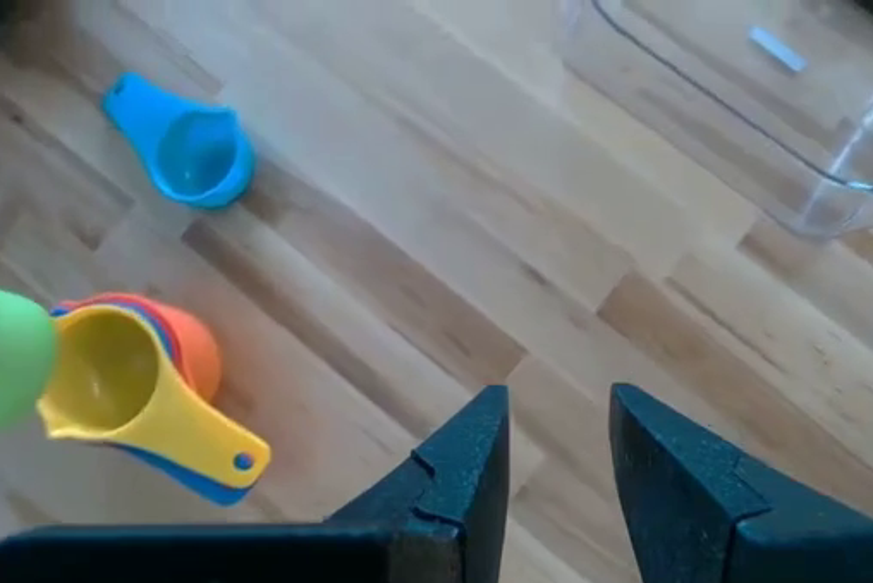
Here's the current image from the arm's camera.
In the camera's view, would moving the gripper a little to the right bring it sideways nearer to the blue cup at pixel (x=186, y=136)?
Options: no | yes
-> no
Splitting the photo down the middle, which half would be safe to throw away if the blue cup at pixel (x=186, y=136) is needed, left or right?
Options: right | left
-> right
